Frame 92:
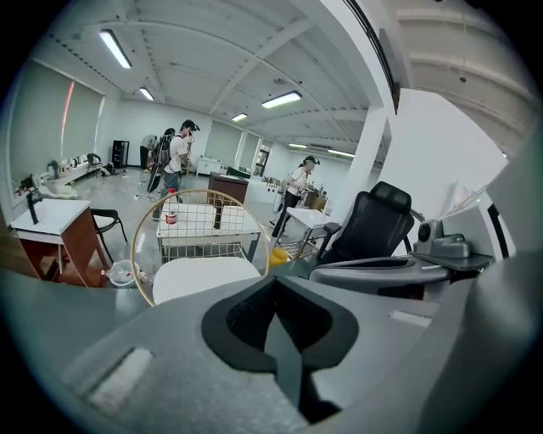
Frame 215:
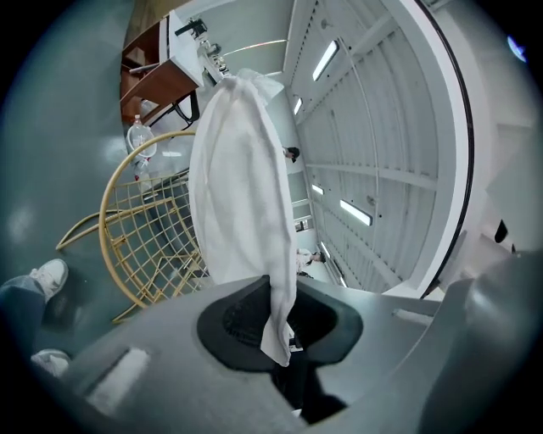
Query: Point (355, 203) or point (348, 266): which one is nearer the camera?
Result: point (355, 203)
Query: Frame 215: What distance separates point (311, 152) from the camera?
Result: It's 4.72 metres away.
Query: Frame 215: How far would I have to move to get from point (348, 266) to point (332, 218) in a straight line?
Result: I get 1.90 metres.
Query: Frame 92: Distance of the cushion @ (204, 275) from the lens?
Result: About 0.43 metres from the camera.
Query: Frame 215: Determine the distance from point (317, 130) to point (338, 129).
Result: approx 1.20 metres
